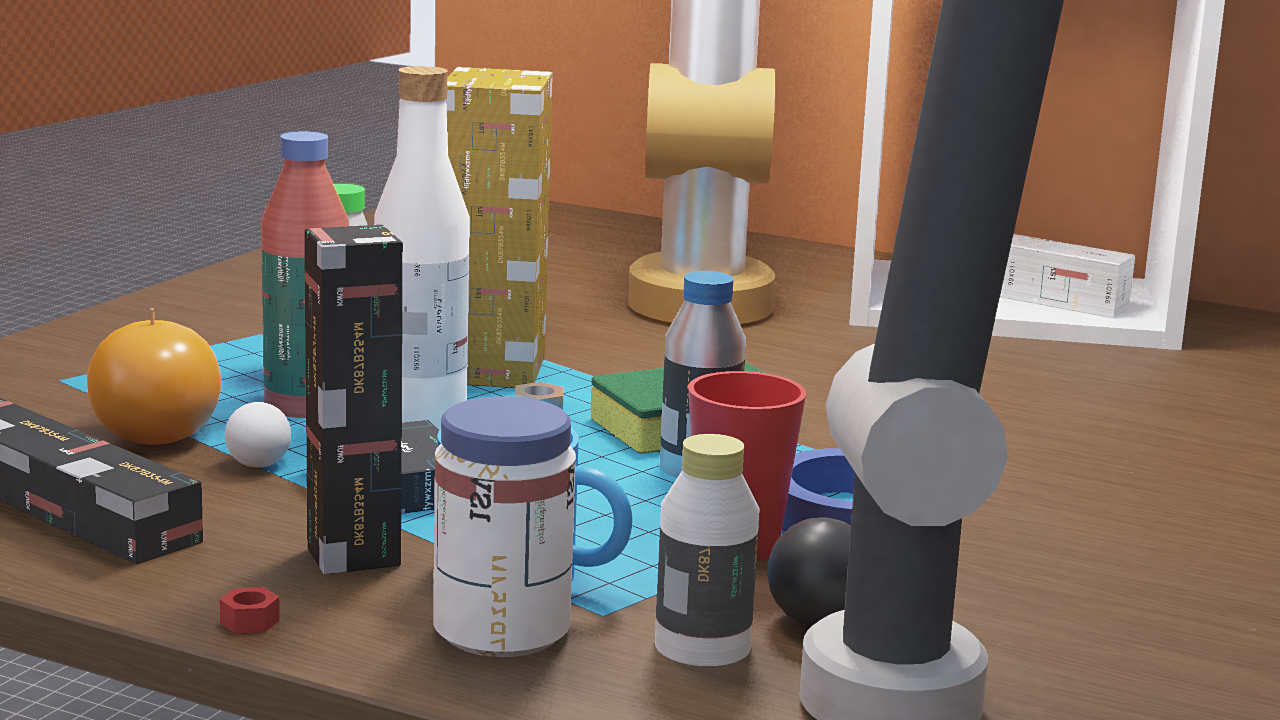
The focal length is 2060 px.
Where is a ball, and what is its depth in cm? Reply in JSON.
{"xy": [810, 569], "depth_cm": 103.6}
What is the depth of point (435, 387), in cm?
130.7
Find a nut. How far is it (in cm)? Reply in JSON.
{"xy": [249, 610], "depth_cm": 102.8}
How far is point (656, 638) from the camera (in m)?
1.033
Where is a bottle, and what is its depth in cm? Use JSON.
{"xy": [707, 556], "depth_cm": 99.9}
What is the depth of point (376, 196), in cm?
475.8
